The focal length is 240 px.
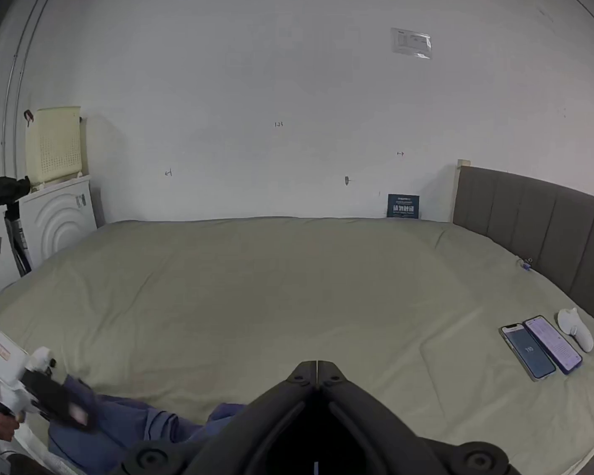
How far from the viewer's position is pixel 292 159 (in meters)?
1.147

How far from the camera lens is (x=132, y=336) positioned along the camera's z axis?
0.369 metres

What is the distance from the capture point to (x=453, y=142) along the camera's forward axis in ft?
3.351

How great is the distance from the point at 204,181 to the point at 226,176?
13.5 cm

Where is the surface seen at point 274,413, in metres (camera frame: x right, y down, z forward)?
(-0.009, 0.057, 0.063)

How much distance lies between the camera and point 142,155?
1.193 m

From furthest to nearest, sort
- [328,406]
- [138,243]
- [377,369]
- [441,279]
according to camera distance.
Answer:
[138,243], [441,279], [377,369], [328,406]

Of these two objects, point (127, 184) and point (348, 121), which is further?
point (127, 184)

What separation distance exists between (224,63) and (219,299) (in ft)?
3.866

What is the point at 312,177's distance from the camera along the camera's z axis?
1.167 m

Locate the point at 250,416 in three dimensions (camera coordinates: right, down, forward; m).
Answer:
(-0.017, 0.057, 0.062)

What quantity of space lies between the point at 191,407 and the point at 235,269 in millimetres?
405

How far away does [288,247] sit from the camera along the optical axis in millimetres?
781

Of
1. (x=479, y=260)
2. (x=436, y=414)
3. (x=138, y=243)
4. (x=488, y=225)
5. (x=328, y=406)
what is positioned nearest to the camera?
(x=328, y=406)

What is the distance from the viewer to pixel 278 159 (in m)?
1.152

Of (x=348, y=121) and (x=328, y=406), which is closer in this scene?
(x=328, y=406)

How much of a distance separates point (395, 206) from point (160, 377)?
3.963ft

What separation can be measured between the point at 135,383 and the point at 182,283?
0.312 meters

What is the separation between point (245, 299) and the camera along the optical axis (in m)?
0.491

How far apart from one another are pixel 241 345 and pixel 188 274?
31.7 centimetres

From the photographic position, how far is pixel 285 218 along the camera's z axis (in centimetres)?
116.5

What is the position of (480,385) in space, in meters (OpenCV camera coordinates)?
(0.274, 0.219, 0.236)

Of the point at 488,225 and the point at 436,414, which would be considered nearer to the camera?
the point at 436,414
